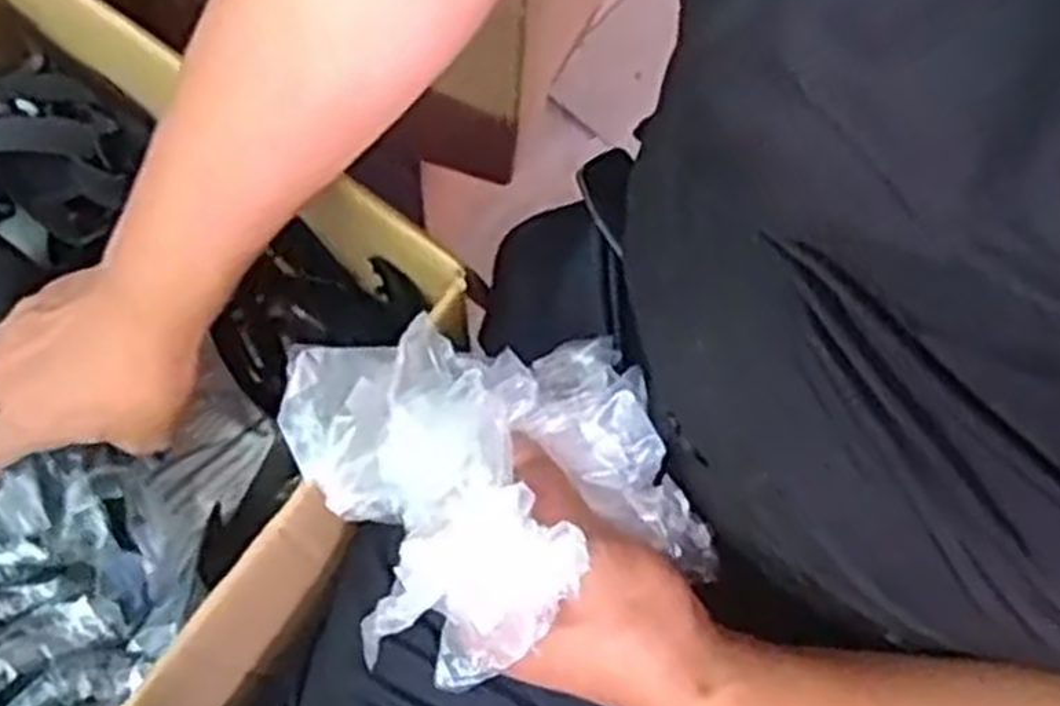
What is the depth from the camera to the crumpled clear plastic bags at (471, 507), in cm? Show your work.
Opposite edges: (344, 348), (472, 689)
Physical span across the line of sight: about 15.2 cm
Span in pixels = sqrt((472 - 344)^2 + (689 - 348)^2) = 364 px
Focal length: about 1070 px
Depth = focal length * physical span / span in pixels = 1070 * 15.2 / 364 = 44.7 cm
